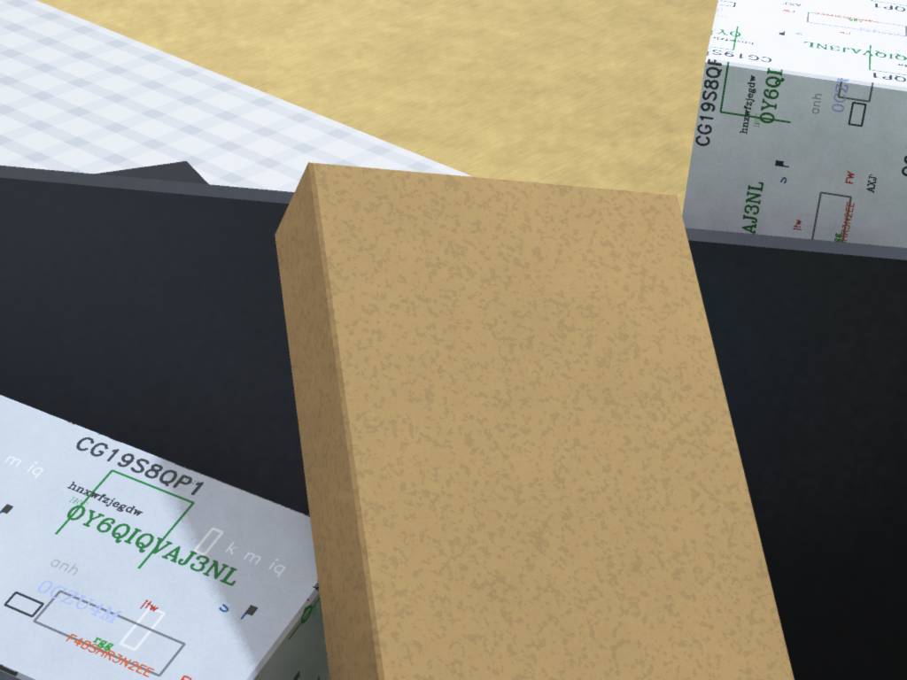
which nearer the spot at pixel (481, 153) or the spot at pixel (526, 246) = spot at pixel (526, 246)
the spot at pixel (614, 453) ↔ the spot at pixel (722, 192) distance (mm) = 169
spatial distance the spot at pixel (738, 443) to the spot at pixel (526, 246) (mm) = 147
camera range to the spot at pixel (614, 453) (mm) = 442
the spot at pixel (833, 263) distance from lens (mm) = 562
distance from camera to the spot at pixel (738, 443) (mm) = 589
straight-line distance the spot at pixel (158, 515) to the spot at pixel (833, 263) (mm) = 201
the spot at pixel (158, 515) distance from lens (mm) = 450
